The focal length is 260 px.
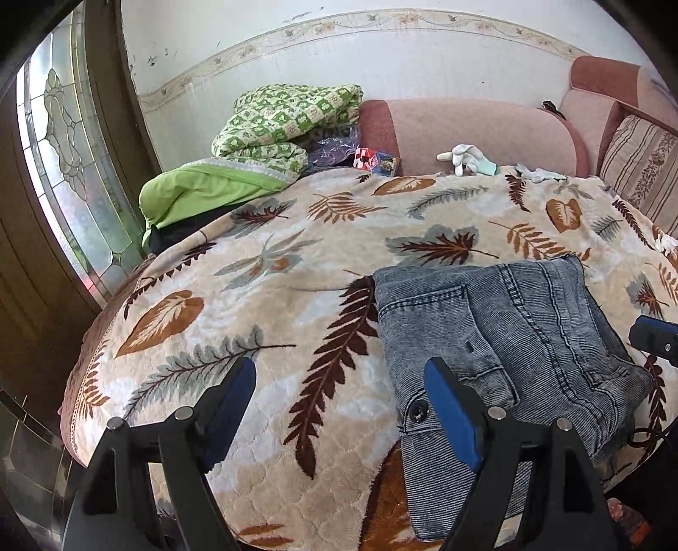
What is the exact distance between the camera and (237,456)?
17.1cm

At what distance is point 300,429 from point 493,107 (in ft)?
2.940

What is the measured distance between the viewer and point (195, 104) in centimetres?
74.8

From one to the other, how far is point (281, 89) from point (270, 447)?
2.921ft

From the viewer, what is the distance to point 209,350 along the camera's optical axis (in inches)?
10.21

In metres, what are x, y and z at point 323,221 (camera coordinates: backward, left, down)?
(-0.447, 0.026, -0.124)

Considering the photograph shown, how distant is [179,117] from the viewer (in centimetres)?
77.9

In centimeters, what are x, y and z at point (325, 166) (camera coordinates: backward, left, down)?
(-64.3, 3.3, -33.6)

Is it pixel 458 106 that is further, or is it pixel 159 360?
pixel 458 106

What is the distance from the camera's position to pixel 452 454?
110 mm

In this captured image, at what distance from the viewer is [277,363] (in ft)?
0.767

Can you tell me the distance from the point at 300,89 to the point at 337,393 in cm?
84.4

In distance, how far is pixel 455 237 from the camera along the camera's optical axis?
35.3 cm

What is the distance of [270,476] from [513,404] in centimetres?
17.6

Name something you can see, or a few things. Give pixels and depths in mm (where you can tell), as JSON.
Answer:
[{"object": "green checked quilt", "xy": [280, 123], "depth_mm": 545}, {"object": "small coloured box", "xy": [377, 161], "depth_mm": 619}, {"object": "leaf-patterned blanket", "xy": [263, 271]}, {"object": "glass door", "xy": [64, 161]}, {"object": "green pillow", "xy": [199, 191], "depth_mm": 500}]

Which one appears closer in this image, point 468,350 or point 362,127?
point 468,350

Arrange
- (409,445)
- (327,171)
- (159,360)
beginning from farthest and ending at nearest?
1. (327,171)
2. (159,360)
3. (409,445)

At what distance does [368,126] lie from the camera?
2.037ft
